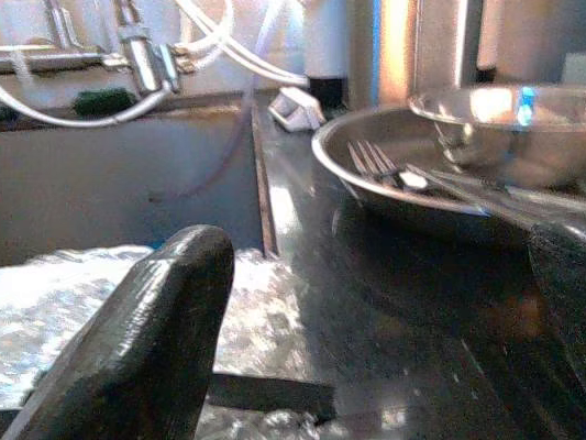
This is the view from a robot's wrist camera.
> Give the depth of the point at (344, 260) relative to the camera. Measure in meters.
0.188
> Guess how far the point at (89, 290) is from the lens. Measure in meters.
0.146
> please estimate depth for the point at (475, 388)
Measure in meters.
0.120
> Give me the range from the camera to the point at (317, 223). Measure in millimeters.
222
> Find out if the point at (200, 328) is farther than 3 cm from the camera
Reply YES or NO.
YES
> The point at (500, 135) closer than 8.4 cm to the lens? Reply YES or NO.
NO
